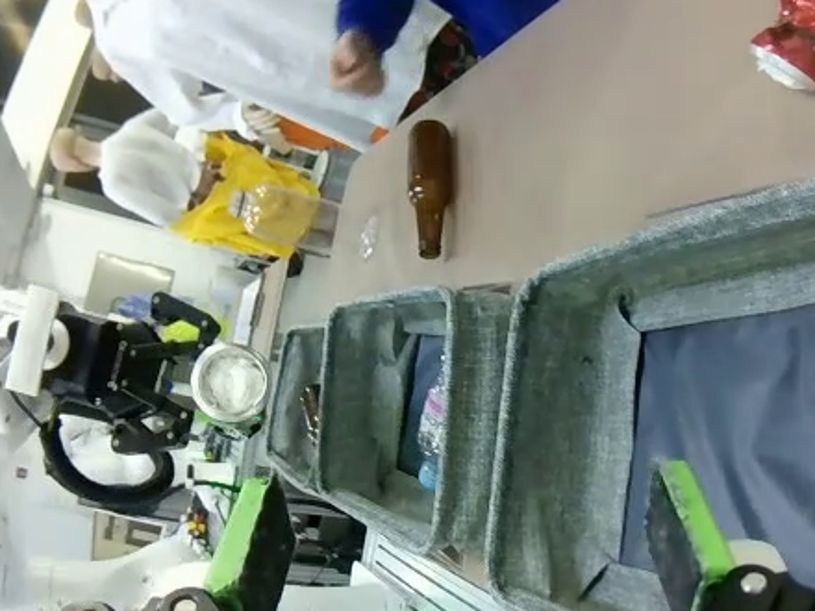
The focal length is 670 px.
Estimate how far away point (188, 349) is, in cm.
50.4
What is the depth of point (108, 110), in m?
5.017
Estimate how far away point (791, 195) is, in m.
0.264
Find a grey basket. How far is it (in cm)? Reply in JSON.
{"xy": [371, 337], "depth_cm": 78.8}
